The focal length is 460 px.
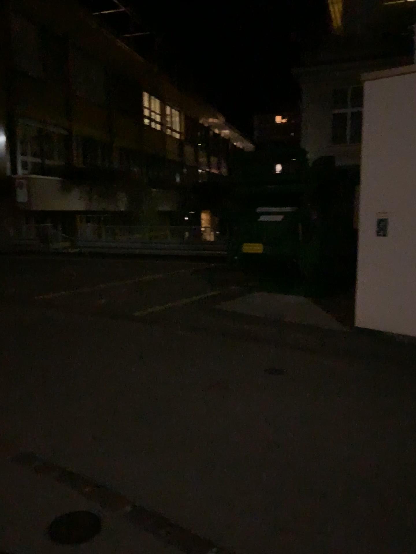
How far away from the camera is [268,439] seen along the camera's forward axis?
132 inches

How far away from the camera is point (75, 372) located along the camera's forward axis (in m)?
4.68

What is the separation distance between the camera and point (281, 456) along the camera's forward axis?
10.2ft

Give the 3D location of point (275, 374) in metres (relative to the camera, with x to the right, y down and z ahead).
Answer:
(0.70, 1.07, 4.76)

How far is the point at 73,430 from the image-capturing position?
3430 mm

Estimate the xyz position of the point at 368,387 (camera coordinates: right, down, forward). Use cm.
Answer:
(155, 112, 445)

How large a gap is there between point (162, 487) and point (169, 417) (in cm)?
96

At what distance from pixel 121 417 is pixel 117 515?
123 cm

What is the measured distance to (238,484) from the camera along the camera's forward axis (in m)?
2.77

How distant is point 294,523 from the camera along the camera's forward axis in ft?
7.99

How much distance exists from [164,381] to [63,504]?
6.58 ft

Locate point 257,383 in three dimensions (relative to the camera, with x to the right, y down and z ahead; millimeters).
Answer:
(494, 1093, 4500)

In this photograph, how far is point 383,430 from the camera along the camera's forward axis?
3.54 meters

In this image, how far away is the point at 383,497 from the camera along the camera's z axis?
8.83 ft

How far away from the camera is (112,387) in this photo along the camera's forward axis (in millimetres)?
4301
